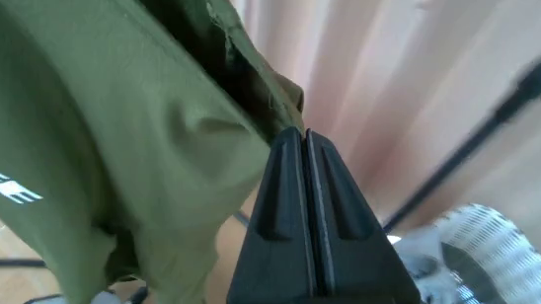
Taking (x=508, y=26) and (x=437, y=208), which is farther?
(x=437, y=208)

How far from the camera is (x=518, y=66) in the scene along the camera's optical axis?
1.675ft

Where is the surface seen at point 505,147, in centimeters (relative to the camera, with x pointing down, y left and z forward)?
(-0.9, -45.9, 60.7)

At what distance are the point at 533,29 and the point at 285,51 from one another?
0.50m

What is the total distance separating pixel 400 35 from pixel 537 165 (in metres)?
0.36

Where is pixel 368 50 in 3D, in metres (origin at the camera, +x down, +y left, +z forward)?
(-0.216, -0.210, 0.678)

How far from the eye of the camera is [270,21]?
0.77 metres

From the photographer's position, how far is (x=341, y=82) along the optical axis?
77.6 cm

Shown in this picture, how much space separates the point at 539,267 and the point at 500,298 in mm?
133

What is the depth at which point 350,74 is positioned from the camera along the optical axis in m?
0.74

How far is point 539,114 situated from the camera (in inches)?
20.99

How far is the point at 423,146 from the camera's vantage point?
0.73 metres

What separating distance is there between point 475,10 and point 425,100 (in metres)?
0.20

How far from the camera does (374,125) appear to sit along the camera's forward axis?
2.617 feet

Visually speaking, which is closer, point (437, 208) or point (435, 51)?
point (435, 51)

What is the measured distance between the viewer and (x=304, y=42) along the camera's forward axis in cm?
75.9

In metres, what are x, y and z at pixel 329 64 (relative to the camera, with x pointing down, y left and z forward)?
(-0.208, -0.141, 0.764)

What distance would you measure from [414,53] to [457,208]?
39.6cm

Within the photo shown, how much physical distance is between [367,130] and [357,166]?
0.483 ft

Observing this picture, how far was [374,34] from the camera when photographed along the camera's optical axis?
2.119 feet
